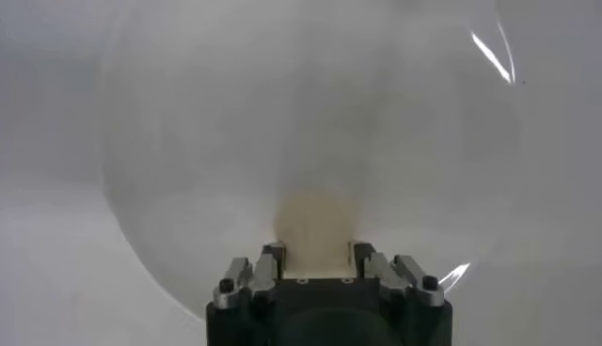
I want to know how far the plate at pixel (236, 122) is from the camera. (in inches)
around 8.9 inches

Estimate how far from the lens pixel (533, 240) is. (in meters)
around 0.283 meters

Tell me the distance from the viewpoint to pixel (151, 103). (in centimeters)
around 21.2 centimeters

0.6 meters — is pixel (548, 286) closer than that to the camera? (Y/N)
Y

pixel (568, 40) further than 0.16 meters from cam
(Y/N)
Y

